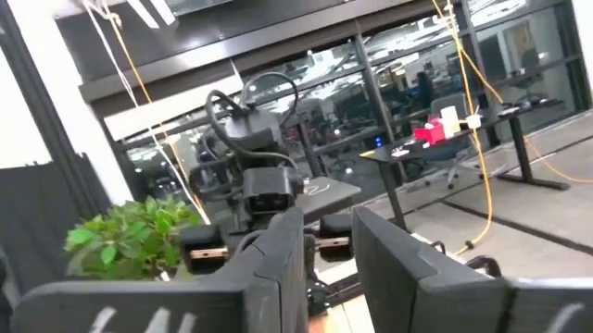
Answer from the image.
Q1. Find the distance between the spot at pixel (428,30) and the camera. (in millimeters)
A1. Its depth is about 4213 millimeters.

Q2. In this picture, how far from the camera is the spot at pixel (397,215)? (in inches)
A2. Its depth is about 122.1 inches.

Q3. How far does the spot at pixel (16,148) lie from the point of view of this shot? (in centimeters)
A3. The depth is 278.7 centimeters.

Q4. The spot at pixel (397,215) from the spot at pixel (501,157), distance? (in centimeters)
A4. That's roughly 187.3 centimeters.

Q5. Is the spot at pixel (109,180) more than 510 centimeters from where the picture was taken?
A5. No.

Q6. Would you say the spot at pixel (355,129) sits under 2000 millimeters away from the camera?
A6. No.

